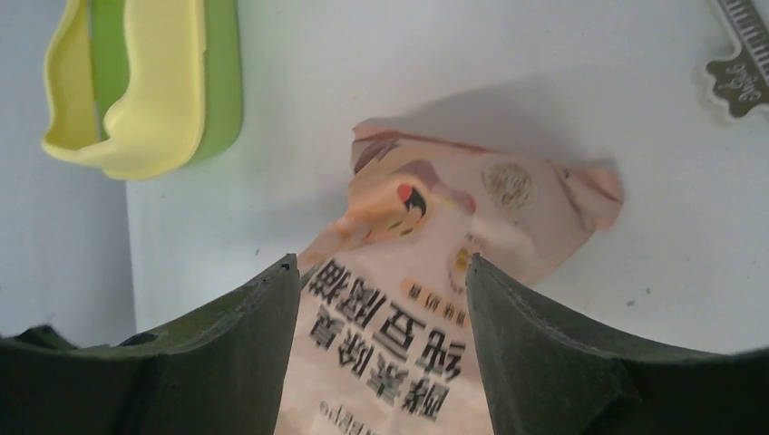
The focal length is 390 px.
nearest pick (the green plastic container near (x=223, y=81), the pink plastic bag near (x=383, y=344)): The pink plastic bag.
